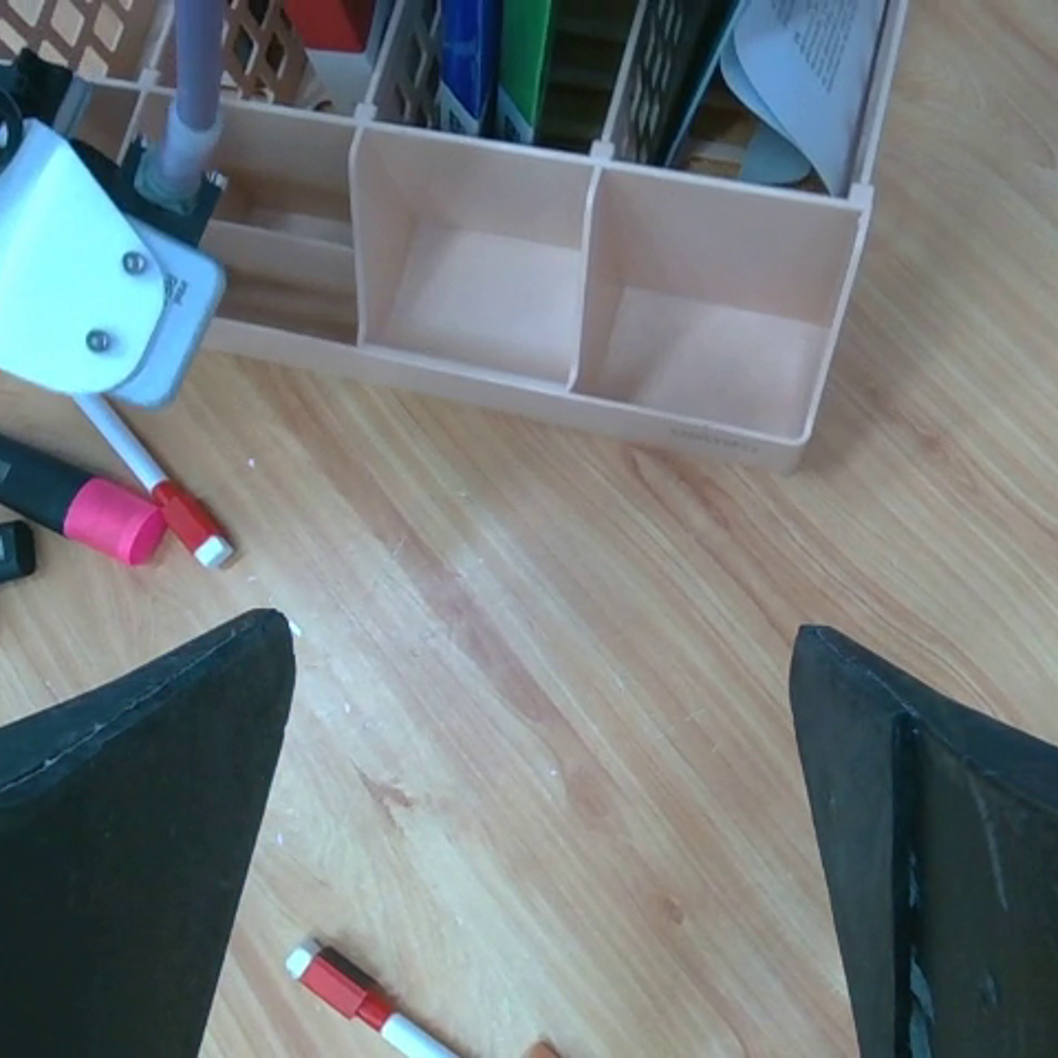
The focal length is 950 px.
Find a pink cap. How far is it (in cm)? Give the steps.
Pixel: (113, 519)
Opposite edges: (72, 501), (157, 543)
Size in pixels = sqrt((157 - 72)^2 + (543 - 501)^2) = 95 px
True size: about 3.7 cm
Distance = focal length * true size / size in pixels = 950 * 3.7 / 95 = 37.0 cm
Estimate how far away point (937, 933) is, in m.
0.087
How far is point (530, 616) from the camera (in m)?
0.358
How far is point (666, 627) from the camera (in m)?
0.351
